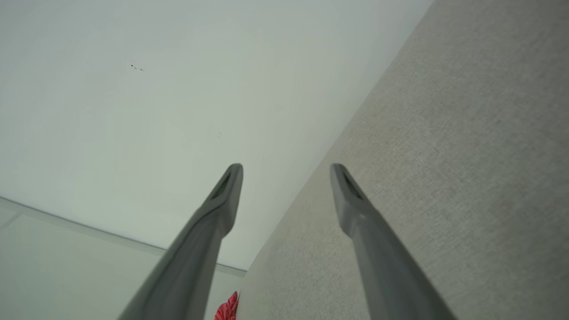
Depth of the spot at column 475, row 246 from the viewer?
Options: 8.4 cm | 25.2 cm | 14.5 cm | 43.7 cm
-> 14.5 cm
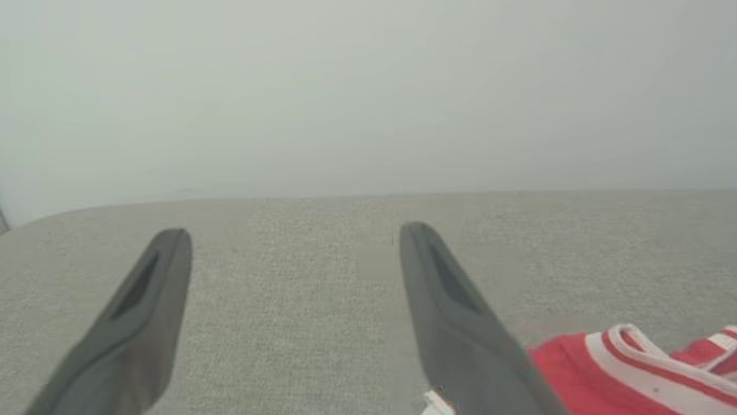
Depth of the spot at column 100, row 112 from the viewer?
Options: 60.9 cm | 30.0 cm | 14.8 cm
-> 60.9 cm
